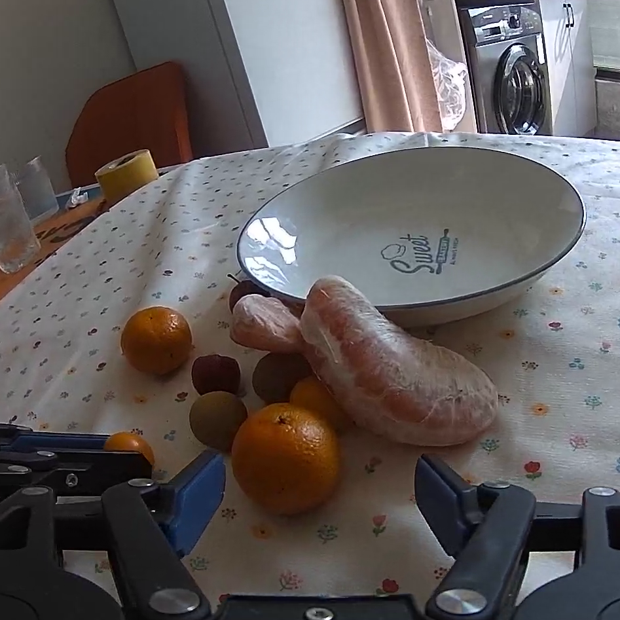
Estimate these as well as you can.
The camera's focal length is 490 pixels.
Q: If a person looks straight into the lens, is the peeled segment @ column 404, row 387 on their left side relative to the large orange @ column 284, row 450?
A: Yes.
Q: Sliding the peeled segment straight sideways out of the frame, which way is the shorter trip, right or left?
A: Right.
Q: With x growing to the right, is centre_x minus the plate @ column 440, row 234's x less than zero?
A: Yes.
